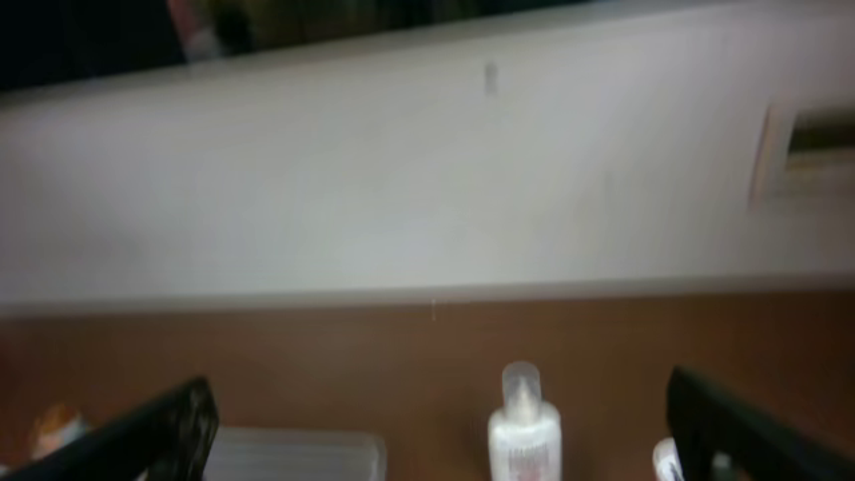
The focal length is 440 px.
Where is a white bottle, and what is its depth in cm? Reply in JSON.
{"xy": [524, 429], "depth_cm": 35.7}
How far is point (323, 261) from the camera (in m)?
0.738
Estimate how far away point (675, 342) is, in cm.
55.3
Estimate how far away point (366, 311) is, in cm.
70.0
